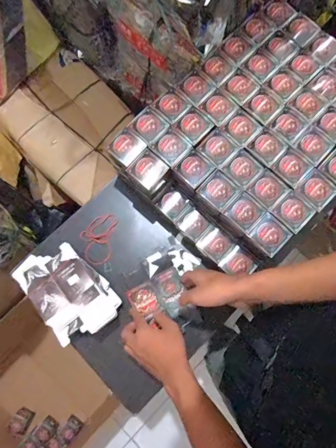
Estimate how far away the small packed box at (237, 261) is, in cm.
60.3
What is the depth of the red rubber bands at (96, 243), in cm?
67.7
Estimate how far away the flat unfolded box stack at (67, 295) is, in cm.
61.5
